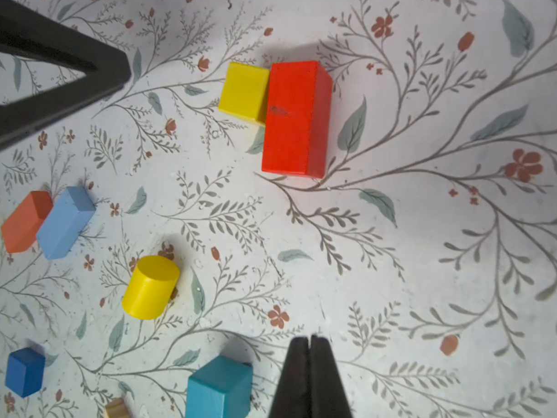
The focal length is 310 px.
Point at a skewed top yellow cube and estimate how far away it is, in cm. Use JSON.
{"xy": [245, 90], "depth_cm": 18.3}
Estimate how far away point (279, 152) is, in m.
0.17
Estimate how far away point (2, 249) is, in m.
0.33
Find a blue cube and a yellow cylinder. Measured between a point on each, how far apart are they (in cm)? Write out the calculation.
Blue cube: at (220, 383), depth ~ 18.9 cm
Yellow cylinder: at (156, 272), depth ~ 21.5 cm
Difference across the image ~ 7.7 cm
Depth difference = 21.5 - 18.9 = 2.6 cm
Straight-line distance = sqrt(difference across the image**2 + depth difference**2) = sqrt(7.7**2 + 2.6**2) = 8.1 cm
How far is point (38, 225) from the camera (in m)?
0.29
